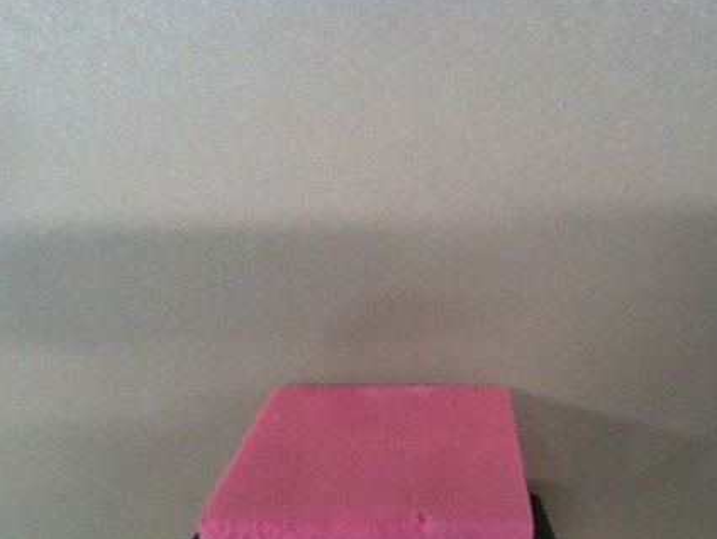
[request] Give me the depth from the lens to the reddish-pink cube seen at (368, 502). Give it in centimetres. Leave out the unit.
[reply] 11.8
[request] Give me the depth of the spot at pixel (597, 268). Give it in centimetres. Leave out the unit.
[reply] 15.2
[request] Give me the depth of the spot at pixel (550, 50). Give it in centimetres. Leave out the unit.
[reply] 14.3
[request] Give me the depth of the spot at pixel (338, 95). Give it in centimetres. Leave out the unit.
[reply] 15.3
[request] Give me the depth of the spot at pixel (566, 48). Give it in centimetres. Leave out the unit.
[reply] 14.2
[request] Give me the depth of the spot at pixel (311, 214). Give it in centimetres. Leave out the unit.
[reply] 16.0
